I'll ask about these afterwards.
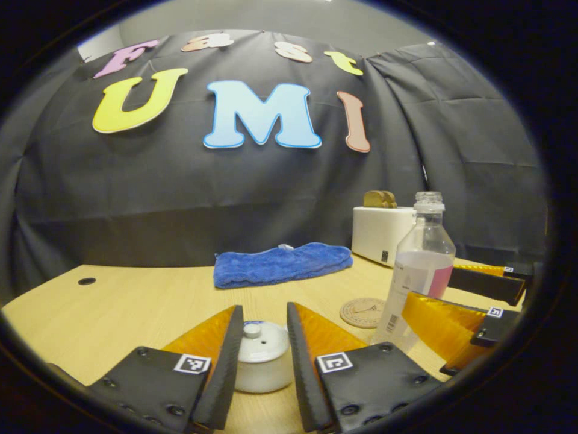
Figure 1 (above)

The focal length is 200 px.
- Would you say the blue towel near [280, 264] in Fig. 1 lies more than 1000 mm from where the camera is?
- Nope.
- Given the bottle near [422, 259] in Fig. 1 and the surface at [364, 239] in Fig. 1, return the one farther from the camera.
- The surface at [364, 239] in Fig. 1, by depth.
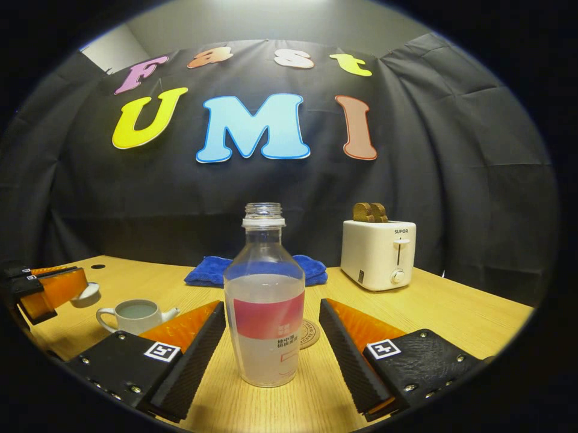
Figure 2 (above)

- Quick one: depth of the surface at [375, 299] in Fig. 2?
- About 337 mm from the camera.
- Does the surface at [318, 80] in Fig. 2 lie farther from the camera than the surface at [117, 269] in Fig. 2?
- Yep.
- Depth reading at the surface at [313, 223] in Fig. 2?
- 595 mm, roughly.
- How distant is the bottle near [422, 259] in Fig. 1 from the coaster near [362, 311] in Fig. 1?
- I get 184 mm.
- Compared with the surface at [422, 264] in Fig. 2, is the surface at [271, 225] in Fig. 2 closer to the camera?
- Yep.
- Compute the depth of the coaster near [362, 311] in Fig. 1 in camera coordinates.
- About 261 mm from the camera.
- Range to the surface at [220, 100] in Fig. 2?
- 544 mm or so.
